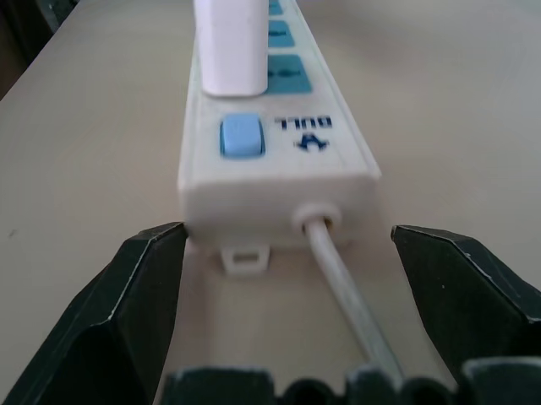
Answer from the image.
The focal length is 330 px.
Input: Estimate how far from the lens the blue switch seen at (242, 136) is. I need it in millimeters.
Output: 97
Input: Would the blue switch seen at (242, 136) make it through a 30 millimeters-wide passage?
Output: yes
